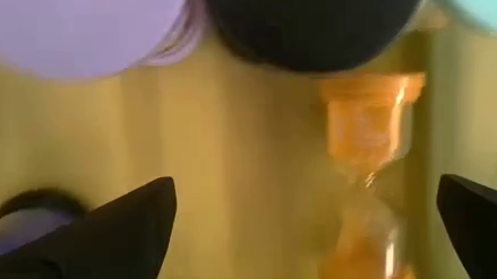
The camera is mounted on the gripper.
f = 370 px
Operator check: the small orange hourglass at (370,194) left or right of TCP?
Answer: Right, I think.
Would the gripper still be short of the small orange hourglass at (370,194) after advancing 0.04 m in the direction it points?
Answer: Yes
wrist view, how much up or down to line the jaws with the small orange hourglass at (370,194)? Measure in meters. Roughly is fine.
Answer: I'd say 0.04 m down.
